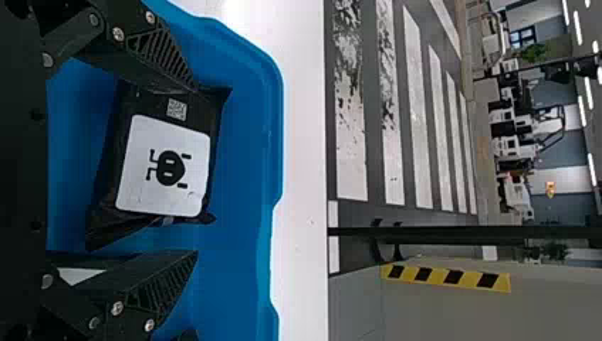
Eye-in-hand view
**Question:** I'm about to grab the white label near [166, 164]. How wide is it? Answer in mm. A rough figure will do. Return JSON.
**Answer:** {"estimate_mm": 60}

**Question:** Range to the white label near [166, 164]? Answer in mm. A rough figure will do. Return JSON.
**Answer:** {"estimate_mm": 218}

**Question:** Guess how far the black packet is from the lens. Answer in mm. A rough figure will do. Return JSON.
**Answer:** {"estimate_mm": 195}

